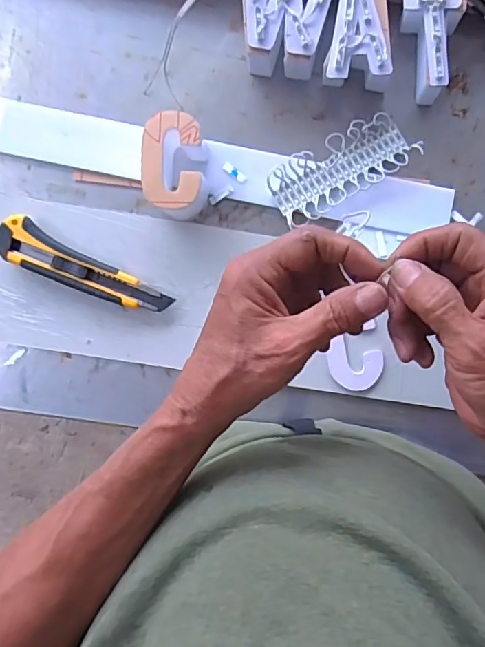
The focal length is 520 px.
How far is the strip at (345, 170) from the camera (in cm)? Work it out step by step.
Edges: (287, 223), (423, 142)
Physical size ≈ 15.0 cm
Apparent size = √((423 − 287)² + (223 − 142)²) = 158 px
Depth = focal length × physical size ÷ apparent size = 520 × 15.0 ÷ 158 = 49.4 cm
